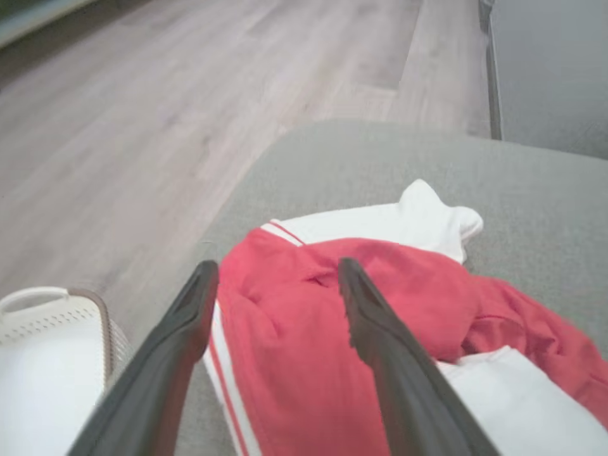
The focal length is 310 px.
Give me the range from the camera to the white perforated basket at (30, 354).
about 441 mm
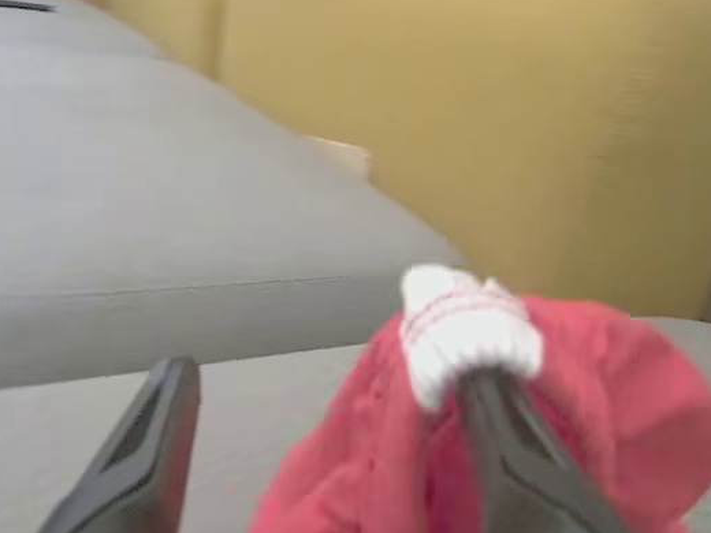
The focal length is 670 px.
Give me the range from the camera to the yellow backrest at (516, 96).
about 778 mm
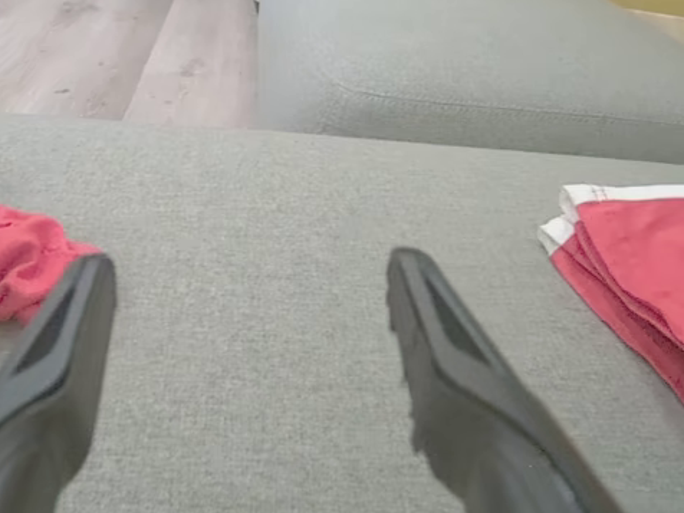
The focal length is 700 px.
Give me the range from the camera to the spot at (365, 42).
about 788 mm
